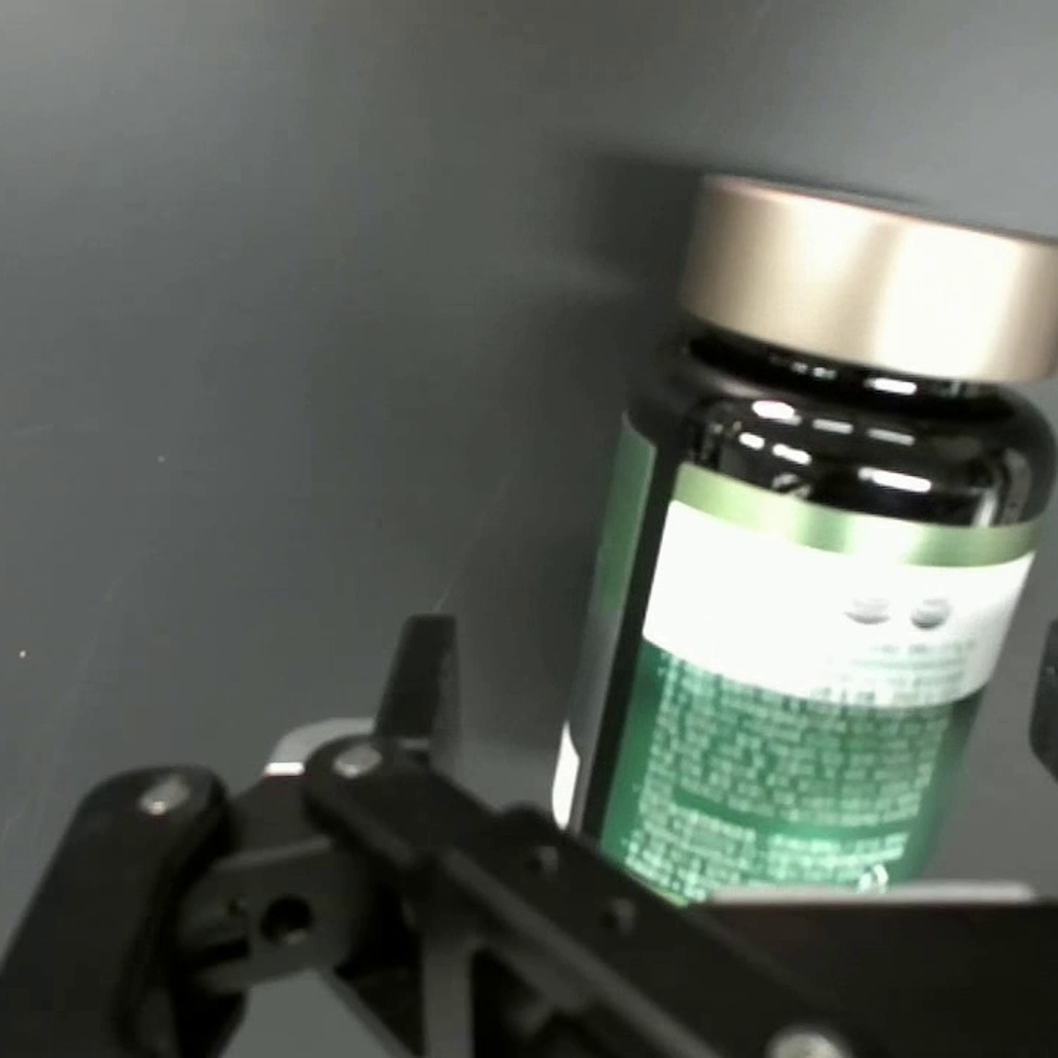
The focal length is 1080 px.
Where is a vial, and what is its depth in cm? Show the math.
Pixel: (836, 457)
Edge pixels: (605, 514), (1016, 599)
Size in pixels = sqrt((1016 - 605)**2 + (599 - 514)**2) = 420 px
Physical size ~ 6.1 cm
Distance = focal length * physical size / size in pixels = 1080 * 6.1 / 420 = 15.7 cm
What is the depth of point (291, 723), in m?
0.224
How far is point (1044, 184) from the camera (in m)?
0.187
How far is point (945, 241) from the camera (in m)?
0.138
